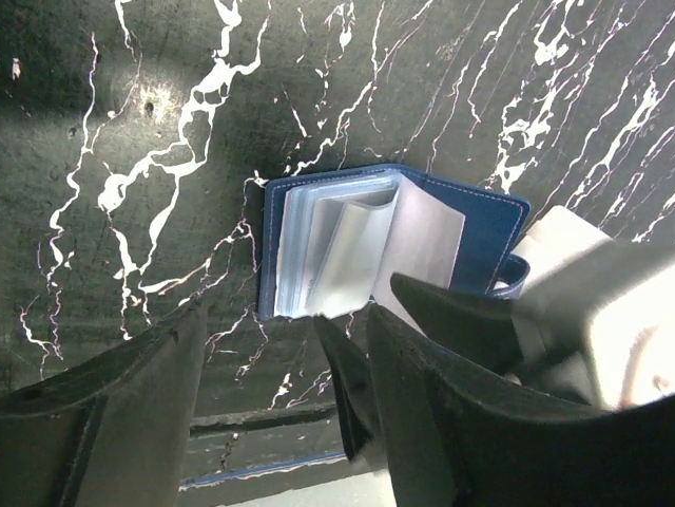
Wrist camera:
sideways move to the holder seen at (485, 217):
right 115 millimeters
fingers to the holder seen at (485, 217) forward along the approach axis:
106 millimeters
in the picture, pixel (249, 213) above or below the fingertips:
above
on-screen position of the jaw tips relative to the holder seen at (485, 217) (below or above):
below
